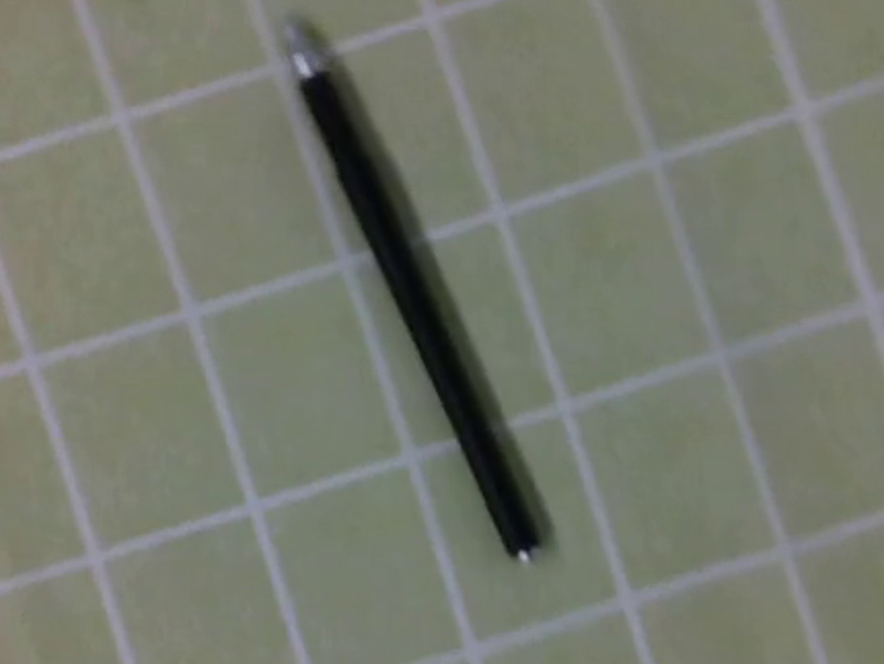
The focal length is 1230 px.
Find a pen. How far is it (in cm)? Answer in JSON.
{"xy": [416, 315], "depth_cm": 28.0}
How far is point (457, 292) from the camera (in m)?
0.28
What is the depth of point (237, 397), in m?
0.28
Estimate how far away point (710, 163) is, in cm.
28.4
